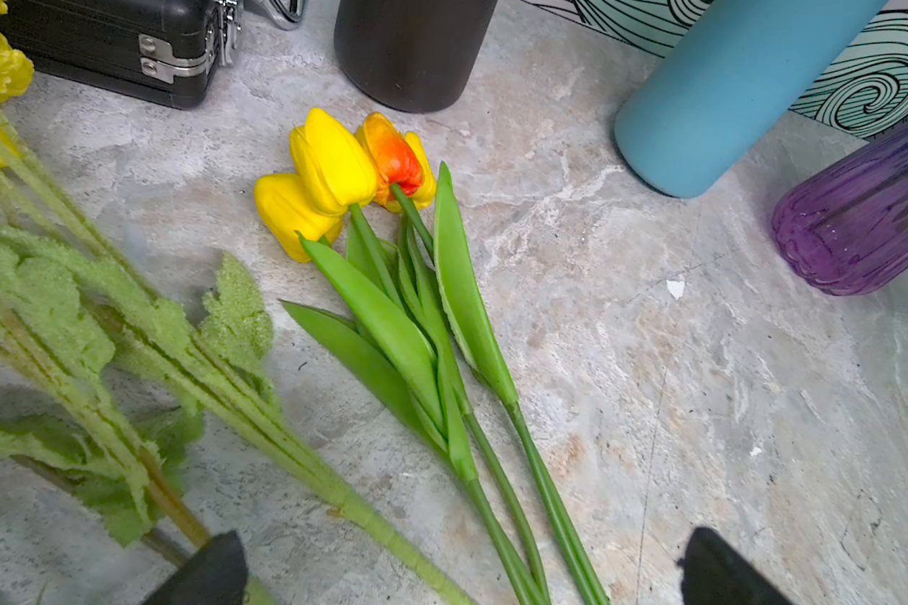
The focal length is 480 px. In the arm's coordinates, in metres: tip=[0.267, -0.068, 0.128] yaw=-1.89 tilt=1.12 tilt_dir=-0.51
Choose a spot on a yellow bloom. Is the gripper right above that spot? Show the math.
Yellow bloom: pixel (336, 168)
Going straight down, the gripper lands at: (350, 593)
Error right in the image ≈ -0.037 m
Error up in the image ≈ 0.151 m
Image right, in the arm's axes = (cos(yaw), sin(yaw)) = (cos(-1.89), sin(-1.89)) = (-0.314, -0.949)
Image up, in the arm's axes = (-sin(yaw), cos(yaw)) = (0.949, -0.314)
Move = error right × image right + error up × image up = -0.037 × (-0.314, -0.949) + 0.151 × (0.949, -0.314) = (0.155, -0.012) m
New position = tip + move = (0.267, -0.068) + (0.155, -0.012) = (0.422, -0.080) m
Length of the move = √(0.155² + (-0.012)²) = 0.155 m
Lined up (within 0.02 m)? 0.155 ≥ 0.02, so no
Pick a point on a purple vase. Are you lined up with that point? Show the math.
Purple vase: pixel (885, 204)
Going straight down, the gripper lands at: (350, 593)
Error right in the image ≈ 0.373 m
Error up in the image ≈ 0.244 m
Image right, in the arm's axes = (cos(yaw), sin(yaw)) = (cos(-1.89), sin(-1.89)) = (-0.314, -0.949)
Image up, in the arm's axes = (-sin(yaw), cos(yaw)) = (0.949, -0.314)
Move = error right × image right + error up × image up = 0.373 × (-0.314, -0.949) + 0.244 × (0.949, -0.314) = (0.114, -0.431) m
New position = tip + move = (0.267, -0.068) + (0.114, -0.431) = (0.381, -0.499) m
Length of the move = √(0.114² + (-0.431)²) = 0.446 m
Lined up (within 0.02 m)? 0.446 ≥ 0.02, so no
